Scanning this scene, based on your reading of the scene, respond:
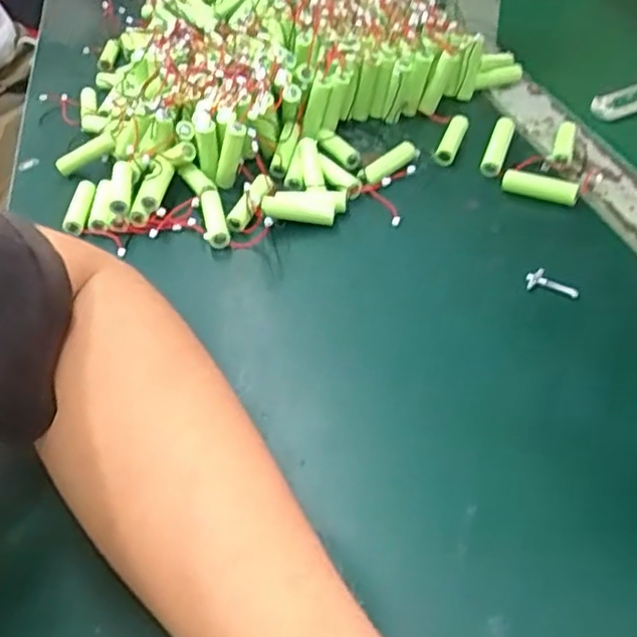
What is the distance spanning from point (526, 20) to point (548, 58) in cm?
8.3

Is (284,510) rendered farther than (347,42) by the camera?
No

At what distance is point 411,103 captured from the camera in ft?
1.806

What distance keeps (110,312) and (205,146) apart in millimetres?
224

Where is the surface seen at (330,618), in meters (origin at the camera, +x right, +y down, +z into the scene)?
(0.004, 0.101, 0.227)

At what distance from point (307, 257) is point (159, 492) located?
8.81 inches

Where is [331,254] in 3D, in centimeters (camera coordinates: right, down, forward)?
(0.8, -4.2, 44.0)

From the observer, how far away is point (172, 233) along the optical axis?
18.42 inches

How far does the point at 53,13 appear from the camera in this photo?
902 millimetres

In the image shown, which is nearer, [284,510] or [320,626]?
[320,626]

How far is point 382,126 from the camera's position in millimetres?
554

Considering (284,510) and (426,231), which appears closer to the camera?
(284,510)

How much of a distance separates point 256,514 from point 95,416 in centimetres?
7.7

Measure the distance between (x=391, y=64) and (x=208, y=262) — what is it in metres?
0.220

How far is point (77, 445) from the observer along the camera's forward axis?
26.9 centimetres

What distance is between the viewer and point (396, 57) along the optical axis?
52.7cm

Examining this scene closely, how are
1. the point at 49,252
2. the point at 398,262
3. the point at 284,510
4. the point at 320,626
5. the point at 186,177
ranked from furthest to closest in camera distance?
the point at 186,177 → the point at 398,262 → the point at 49,252 → the point at 284,510 → the point at 320,626

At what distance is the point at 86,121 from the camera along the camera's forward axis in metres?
0.577

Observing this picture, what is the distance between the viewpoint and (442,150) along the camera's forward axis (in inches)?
19.83

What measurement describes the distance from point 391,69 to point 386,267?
7.45 inches

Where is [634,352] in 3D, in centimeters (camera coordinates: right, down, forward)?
(17.0, 1.8, 36.2)

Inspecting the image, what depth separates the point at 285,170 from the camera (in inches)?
19.75

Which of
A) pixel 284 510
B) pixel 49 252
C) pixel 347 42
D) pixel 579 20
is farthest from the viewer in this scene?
pixel 579 20
